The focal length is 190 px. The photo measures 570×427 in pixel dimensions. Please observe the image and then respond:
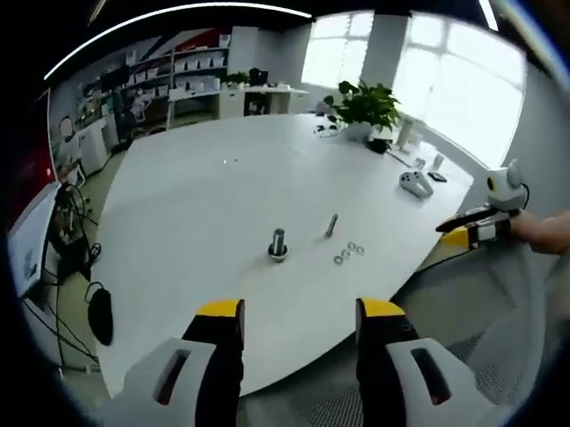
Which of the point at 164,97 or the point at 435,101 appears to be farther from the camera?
the point at 164,97

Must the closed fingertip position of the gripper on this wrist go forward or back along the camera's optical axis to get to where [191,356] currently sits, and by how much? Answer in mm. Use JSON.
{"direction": "back", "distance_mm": 77}

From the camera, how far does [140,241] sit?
31.2 centimetres

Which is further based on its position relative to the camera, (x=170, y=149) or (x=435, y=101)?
(x=435, y=101)

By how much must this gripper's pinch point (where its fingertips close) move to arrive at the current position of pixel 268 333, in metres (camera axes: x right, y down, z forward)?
(-0.040, 0.127, 0.121)

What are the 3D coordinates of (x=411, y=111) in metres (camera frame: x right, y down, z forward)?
(1.597, -1.459, 1.952)

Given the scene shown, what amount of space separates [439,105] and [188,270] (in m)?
2.931

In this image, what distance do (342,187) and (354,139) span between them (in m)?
0.573

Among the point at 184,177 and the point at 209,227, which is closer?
the point at 209,227

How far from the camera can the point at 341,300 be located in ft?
0.987

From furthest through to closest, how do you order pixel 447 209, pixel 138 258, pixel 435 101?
1. pixel 435 101
2. pixel 447 209
3. pixel 138 258

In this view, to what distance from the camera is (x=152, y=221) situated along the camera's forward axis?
36.0 cm

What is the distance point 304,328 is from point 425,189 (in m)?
0.683

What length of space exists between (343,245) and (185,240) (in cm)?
33.5

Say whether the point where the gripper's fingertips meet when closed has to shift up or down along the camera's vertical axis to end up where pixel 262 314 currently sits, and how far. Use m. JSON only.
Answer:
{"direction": "down", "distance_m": 0.104}

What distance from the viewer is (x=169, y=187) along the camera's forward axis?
0.457 meters

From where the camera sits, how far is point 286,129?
3.027 feet

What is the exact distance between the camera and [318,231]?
1.361 feet

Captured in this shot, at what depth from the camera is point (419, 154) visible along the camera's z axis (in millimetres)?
1090

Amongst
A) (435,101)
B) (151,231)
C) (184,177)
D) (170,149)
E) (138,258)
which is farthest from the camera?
(435,101)

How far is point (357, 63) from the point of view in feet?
7.641

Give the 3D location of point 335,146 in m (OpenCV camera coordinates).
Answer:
(0.181, -0.331, 0.830)

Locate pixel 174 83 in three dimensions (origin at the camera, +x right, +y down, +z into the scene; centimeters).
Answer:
(-315.2, -343.8, 313.3)

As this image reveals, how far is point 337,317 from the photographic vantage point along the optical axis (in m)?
0.277

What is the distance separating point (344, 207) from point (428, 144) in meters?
1.831

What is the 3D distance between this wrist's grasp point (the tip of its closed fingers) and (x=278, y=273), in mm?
210

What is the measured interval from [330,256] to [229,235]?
0.696ft
